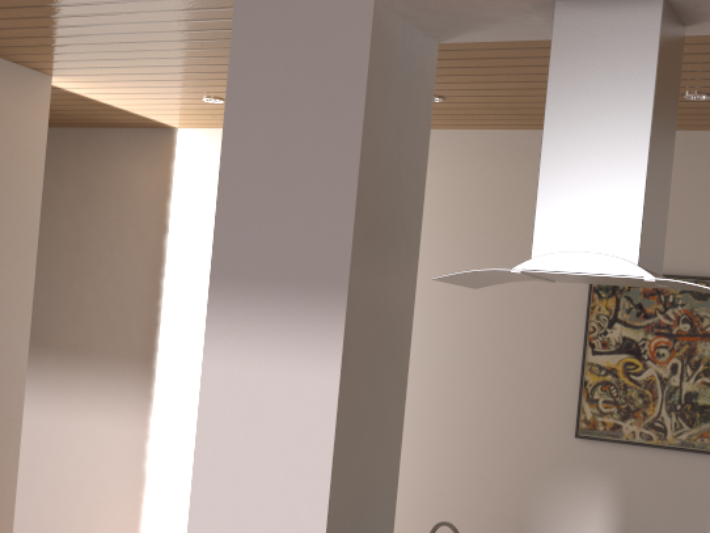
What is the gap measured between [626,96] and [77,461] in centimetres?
499

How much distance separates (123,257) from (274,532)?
4.18 meters

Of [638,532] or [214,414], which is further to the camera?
[638,532]

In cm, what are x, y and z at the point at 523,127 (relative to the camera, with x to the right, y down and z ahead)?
(82, -67, 570)

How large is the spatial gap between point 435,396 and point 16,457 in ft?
6.73

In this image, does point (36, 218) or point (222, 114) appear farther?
point (222, 114)

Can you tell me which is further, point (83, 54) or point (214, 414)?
point (83, 54)

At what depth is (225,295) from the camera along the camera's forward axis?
295cm

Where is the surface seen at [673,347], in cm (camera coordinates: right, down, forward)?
(147, 37, 530)

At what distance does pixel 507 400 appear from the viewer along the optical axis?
5.66 metres

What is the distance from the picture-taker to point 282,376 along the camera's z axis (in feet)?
9.37

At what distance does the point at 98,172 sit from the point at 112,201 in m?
0.20

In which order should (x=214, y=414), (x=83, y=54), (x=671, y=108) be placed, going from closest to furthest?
(x=671, y=108) < (x=214, y=414) < (x=83, y=54)

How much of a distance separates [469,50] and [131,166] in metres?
3.03

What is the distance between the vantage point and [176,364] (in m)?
6.56

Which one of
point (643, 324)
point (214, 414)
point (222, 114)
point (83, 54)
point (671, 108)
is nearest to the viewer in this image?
point (671, 108)

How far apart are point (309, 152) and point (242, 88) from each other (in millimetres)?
263

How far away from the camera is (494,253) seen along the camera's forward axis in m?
5.76

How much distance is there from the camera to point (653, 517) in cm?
528

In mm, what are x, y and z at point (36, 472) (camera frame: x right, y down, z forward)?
(-1918, 1237, 6943)

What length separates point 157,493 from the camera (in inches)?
257

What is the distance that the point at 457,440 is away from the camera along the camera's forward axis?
575 cm

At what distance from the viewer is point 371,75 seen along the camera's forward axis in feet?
9.34
